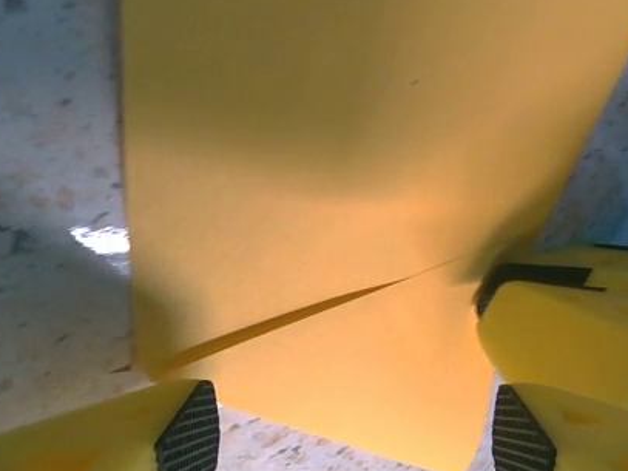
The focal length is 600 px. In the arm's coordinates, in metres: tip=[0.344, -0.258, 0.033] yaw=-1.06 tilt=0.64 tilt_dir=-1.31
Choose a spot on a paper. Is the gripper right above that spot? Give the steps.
Paper: pixel (383, 14)
Going straight down, the gripper lands at: (284, 320)
Offset right in the picture ~ 0.020 m
Offset up in the picture ~ 0.053 m
Picture right, in the arm's axes = (cos(yaw), sin(yaw)) = (cos(-1.06), sin(-1.06)) = (0.489, -0.872)
Picture up, in the arm's axes = (-sin(yaw), cos(yaw)) = (0.872, 0.489)
Move = offset right * picture right + offset up * picture up = 0.020 * (0.489, -0.872) + 0.053 * (0.872, 0.489) = (0.056, 0.008) m
New position = tip + move = (0.344, -0.258) + (0.056, 0.008) = (0.400, -0.250) m
Distance to move = sqrt(0.056**2 + 0.008**2) = 0.057 m
Lined up (within 0.02 m)? 0.057 >= 0.02, so no
